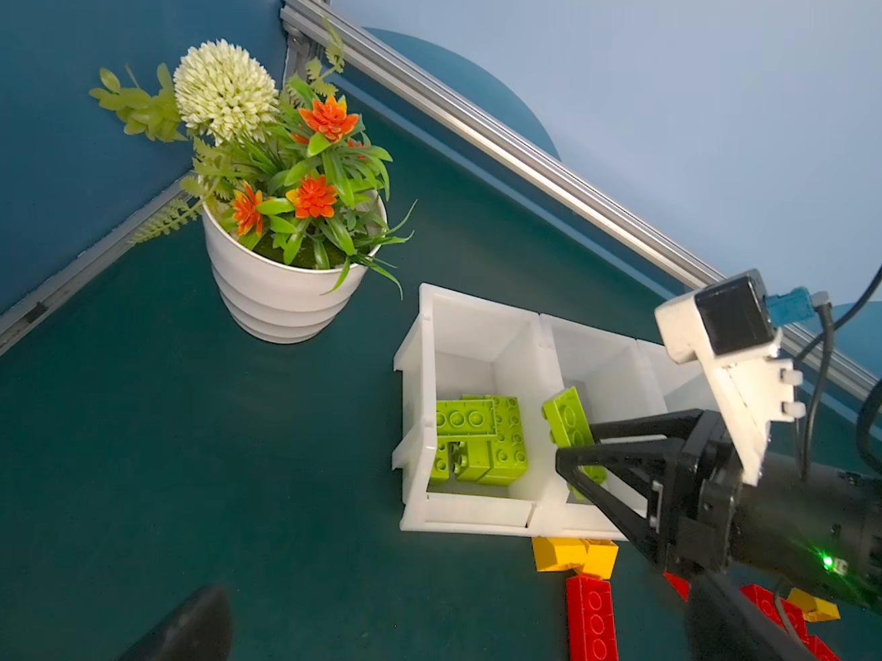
**Sweeping left in the camera image, does the gripper travel away from or toward the yellow brick seen at [558, 554]? Answer in JSON.**
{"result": "away from"}

**Ignoring the half of the frame that the part of the flower pot seen at [281, 303] is missing from, which half remains to look at, right or left? Answer in JSON.**
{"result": "left"}

